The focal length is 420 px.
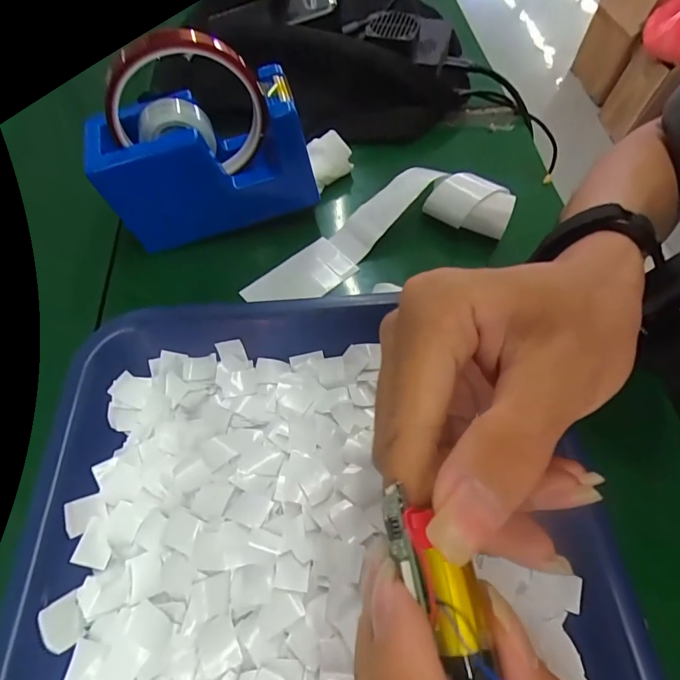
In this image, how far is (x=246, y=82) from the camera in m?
0.233

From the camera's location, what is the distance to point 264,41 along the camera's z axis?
329mm

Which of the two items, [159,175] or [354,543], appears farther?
[159,175]

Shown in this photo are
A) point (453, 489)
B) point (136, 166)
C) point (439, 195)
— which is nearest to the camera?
point (453, 489)

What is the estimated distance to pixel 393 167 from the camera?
15.74 inches

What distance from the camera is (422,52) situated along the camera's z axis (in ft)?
1.141

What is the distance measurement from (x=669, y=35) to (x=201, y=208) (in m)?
1.842

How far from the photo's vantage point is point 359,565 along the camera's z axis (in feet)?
0.611

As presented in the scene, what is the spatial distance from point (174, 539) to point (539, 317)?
0.178 meters

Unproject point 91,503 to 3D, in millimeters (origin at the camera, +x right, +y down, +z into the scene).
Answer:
(-118, 78, 199)

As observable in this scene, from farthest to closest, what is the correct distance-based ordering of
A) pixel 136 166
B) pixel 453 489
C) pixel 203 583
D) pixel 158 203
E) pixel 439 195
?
pixel 439 195
pixel 158 203
pixel 136 166
pixel 203 583
pixel 453 489

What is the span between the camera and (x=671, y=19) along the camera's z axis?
1383 millimetres

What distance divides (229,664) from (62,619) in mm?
72

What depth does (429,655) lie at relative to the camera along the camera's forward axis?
0.079 m

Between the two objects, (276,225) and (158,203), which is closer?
(158,203)

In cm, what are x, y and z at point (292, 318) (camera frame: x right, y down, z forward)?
(-2.7, -1.2, 23.9)

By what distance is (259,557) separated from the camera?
7.24 inches

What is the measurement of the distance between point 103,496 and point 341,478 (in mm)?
116

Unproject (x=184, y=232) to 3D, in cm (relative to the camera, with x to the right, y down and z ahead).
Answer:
(-10.9, -7.5, 29.3)

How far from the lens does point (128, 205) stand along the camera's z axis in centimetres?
26.4

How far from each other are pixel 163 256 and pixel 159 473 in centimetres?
15.9

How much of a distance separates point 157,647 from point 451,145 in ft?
1.360

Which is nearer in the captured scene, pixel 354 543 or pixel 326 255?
pixel 354 543
